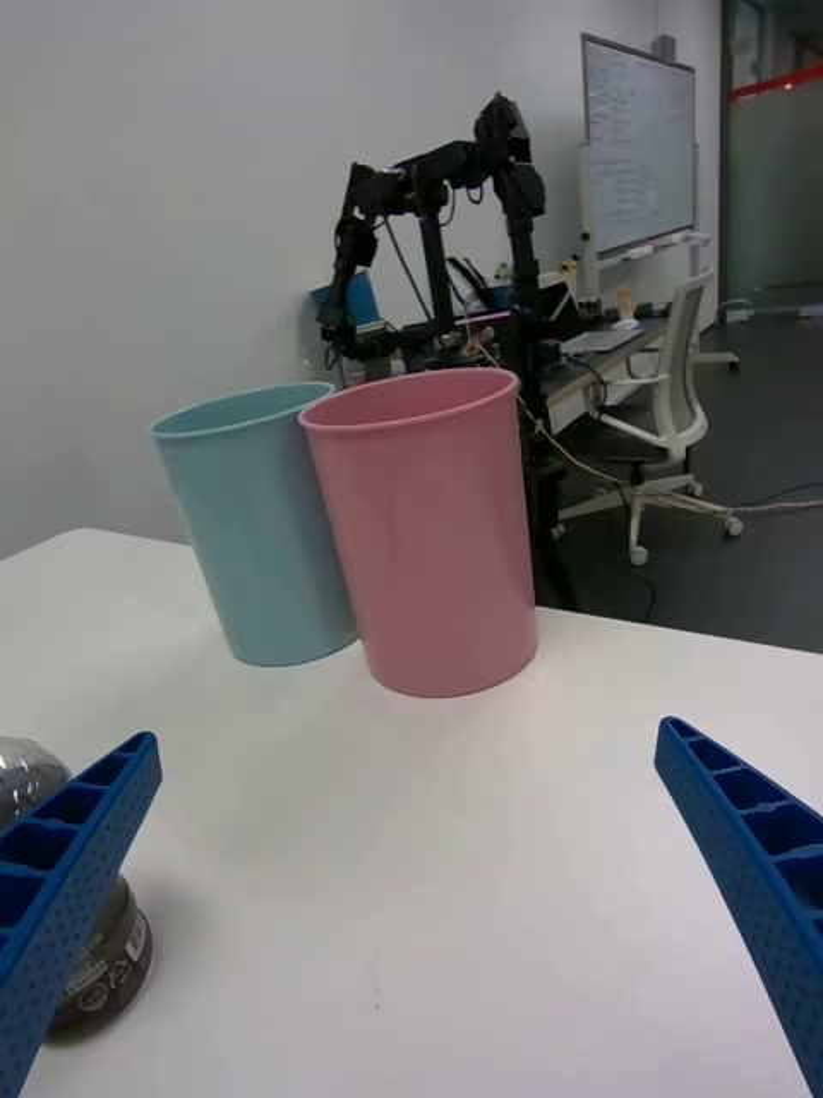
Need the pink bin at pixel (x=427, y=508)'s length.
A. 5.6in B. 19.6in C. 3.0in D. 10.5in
D.
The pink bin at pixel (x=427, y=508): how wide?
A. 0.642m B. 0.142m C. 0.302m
B.
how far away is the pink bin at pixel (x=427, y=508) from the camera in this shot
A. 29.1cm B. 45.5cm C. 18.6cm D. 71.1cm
B.
